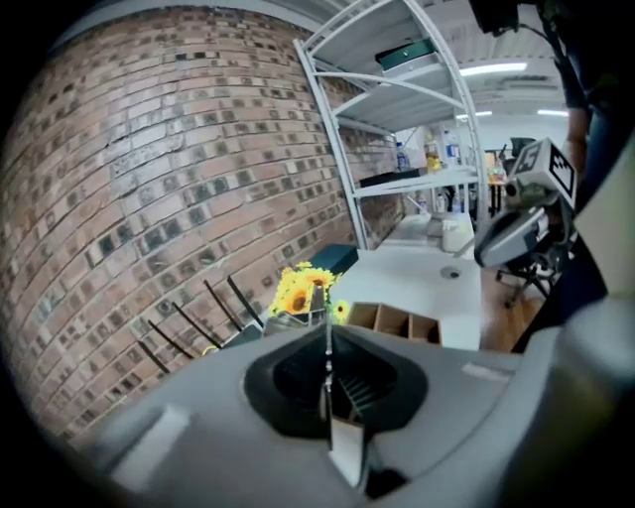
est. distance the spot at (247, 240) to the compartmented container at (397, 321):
19 in
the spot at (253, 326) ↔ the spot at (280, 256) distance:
10 in
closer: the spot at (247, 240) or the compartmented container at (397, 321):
The compartmented container at (397, 321)
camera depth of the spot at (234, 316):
17 in
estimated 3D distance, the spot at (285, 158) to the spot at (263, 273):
17 in
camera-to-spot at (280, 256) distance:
21 in
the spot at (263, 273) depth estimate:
20 in
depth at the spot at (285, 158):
20 in
